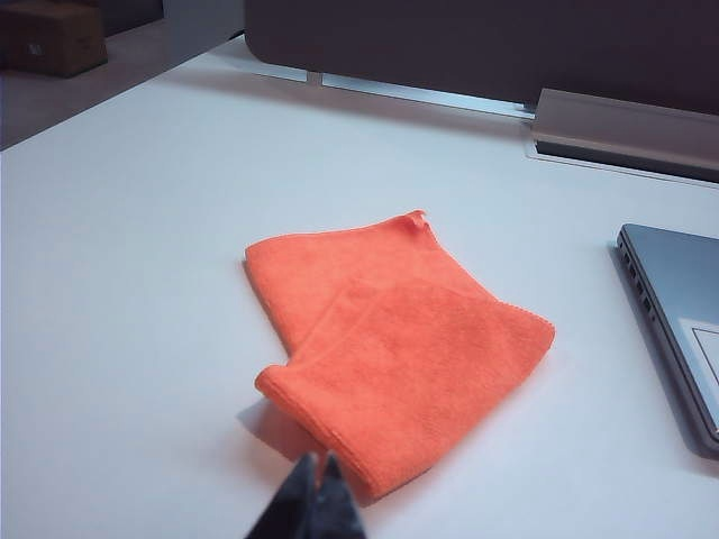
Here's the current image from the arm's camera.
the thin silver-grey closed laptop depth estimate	0.342 m
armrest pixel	armrest not visible
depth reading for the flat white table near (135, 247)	0.381 m
